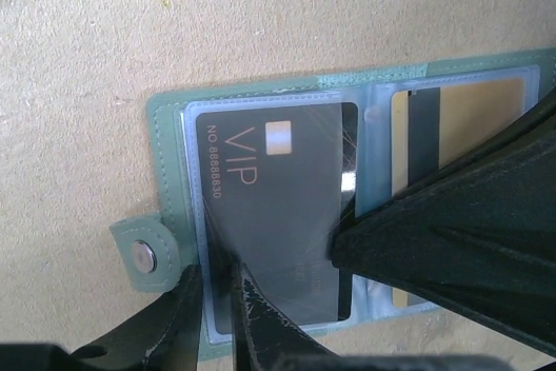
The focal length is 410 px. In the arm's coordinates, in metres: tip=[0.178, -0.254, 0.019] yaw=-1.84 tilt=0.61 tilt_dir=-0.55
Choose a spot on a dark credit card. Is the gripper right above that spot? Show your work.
Dark credit card: at (277, 166)
Spot straight below the gripper: (215, 269)
Gap right in the picture ≈ 0.022 m
Gap up in the picture ≈ 0.038 m
Picture right, in the arm's axes = (cos(yaw), sin(yaw)) = (cos(-1.84), sin(-1.84)) = (-0.266, -0.964)
Picture up, in the arm's axes = (-sin(yaw), cos(yaw)) = (0.964, -0.266)
Move = gap right × picture right + gap up × picture up = 0.022 × (-0.266, -0.964) + 0.038 × (0.964, -0.266) = (0.031, -0.031) m
New position = tip + move = (0.178, -0.254) + (0.031, -0.031) = (0.209, -0.285) m
Length of the move = √(0.031² + (-0.031)²) = 0.044 m
Lined up (within 0.02 m)? 0.044 ≥ 0.02, so no
